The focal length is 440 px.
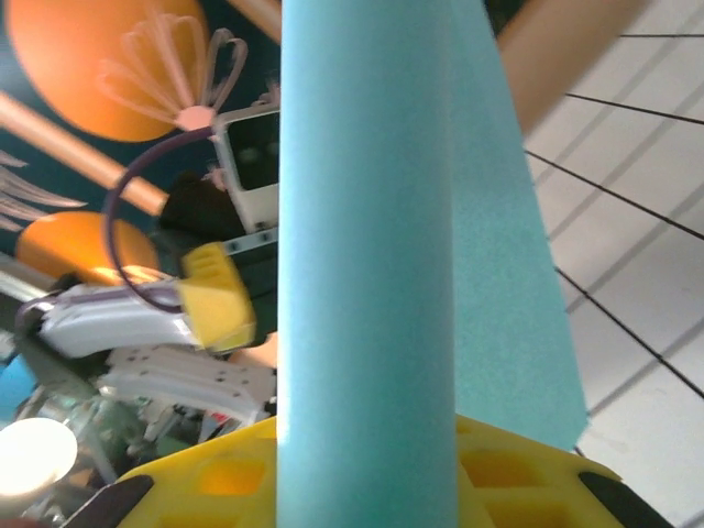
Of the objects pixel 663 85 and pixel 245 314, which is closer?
pixel 245 314

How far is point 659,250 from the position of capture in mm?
402

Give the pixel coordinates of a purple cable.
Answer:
[108,226]

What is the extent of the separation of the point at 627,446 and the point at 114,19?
76.3 centimetres

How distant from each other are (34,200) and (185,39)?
364mm

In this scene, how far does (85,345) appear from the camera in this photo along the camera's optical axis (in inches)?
17.45

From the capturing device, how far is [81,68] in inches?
24.03

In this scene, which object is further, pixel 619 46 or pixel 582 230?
pixel 619 46

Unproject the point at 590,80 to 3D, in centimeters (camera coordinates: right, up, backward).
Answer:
(34.4, 27.0, -62.0)

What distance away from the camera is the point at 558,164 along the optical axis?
579 mm

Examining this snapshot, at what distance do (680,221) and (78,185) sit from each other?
808 millimetres

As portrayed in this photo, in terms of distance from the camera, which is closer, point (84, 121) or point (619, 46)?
point (619, 46)

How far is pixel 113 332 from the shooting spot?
1.397ft

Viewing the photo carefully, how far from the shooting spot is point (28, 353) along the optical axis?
1.423ft

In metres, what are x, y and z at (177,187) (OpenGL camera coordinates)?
(-0.126, 0.059, -0.313)

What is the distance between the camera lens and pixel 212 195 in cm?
32.4

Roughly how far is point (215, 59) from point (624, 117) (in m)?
0.556

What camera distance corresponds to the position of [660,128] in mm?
475
